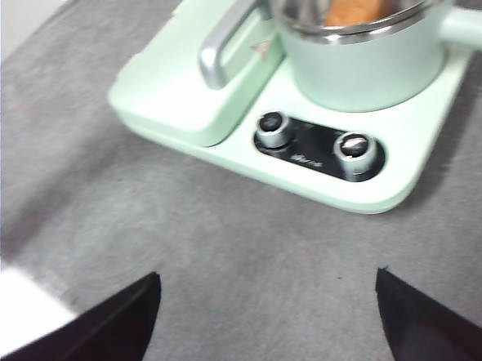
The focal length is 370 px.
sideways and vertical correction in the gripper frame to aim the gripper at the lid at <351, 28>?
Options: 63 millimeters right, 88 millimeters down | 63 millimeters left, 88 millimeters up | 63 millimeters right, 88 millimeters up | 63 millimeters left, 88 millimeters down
63 millimeters right, 88 millimeters up

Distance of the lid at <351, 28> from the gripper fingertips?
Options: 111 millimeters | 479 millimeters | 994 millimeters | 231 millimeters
231 millimeters

